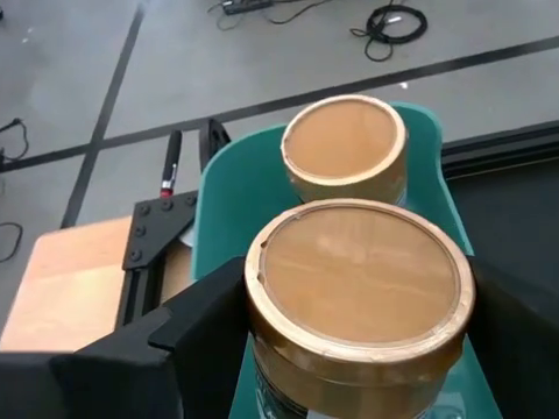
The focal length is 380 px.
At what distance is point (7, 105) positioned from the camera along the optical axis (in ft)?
7.824

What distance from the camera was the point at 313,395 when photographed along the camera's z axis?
8.1cm

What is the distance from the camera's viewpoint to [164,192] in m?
0.506

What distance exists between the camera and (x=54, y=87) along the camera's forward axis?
2352 mm

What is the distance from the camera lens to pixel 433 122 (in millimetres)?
210

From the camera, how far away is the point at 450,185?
27.1cm

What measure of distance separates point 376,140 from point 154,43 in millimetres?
2473

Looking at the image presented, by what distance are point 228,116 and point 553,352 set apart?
1.777 metres

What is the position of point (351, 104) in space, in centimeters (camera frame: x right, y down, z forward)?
(3.6, -5.2, 18.5)

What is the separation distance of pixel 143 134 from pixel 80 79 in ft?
2.593

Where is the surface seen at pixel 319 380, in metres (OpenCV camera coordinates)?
(0.008, 0.036, 0.078)

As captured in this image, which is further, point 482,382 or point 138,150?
point 138,150

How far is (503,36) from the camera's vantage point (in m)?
1.523

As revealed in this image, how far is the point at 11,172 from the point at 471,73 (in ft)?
7.207

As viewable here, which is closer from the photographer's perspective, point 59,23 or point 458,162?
point 458,162

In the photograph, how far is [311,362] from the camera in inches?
2.99

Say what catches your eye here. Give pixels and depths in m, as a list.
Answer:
- lid (292, 373): 0.081 m
- tan-orange-lidded spice jar (356, 279): 0.090 m

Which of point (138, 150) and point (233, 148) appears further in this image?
point (138, 150)
